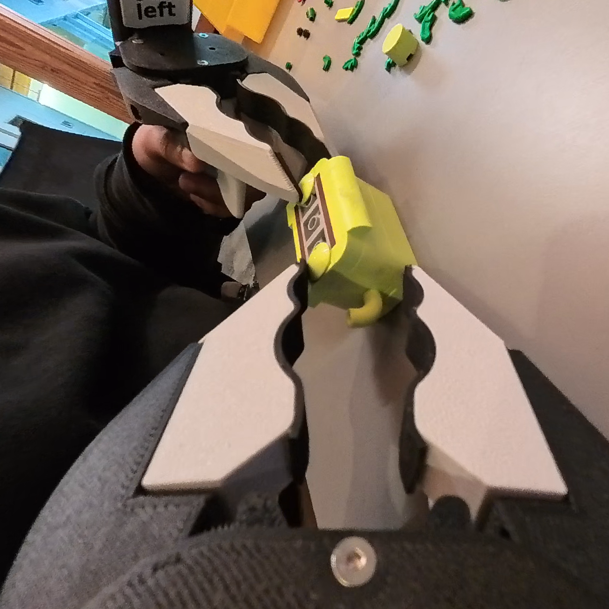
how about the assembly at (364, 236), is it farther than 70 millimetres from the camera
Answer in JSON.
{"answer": true}
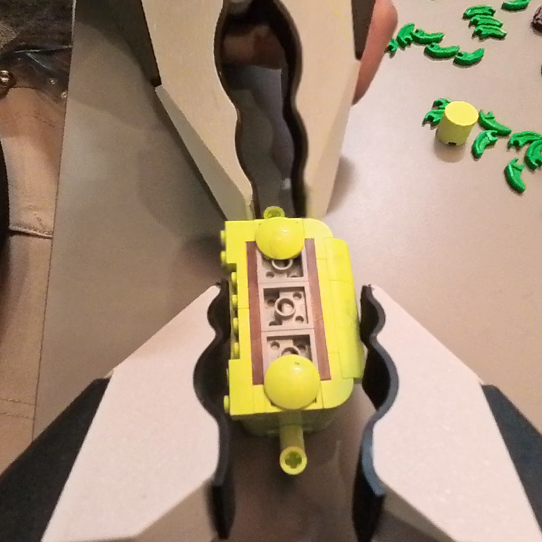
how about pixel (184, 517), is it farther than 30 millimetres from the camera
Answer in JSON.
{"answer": true}
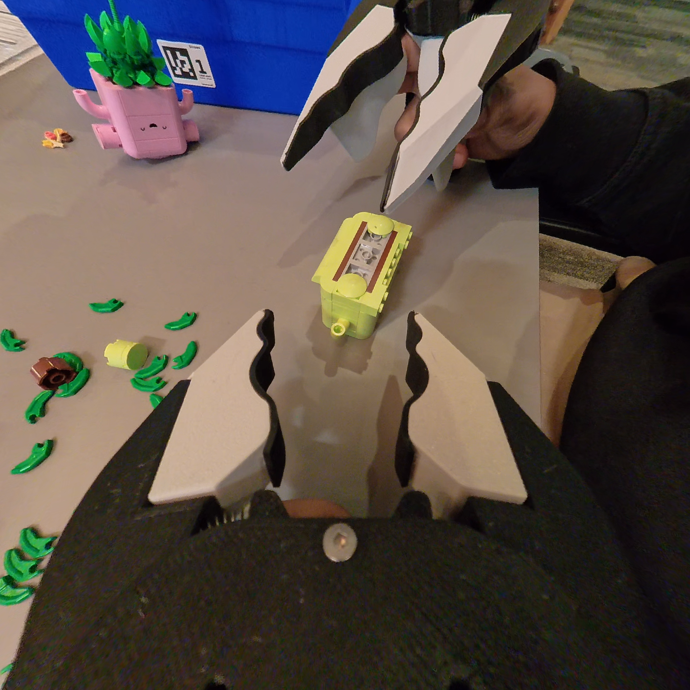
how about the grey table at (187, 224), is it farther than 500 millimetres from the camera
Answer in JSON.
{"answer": false}
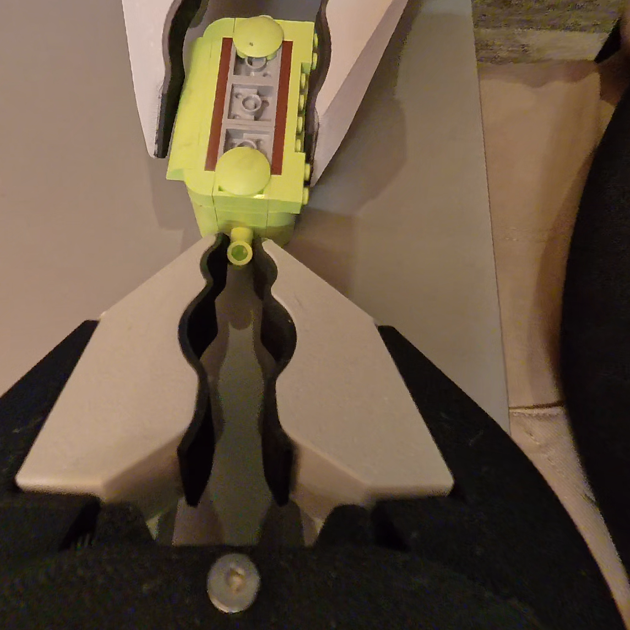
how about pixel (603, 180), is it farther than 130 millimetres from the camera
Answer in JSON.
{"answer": true}
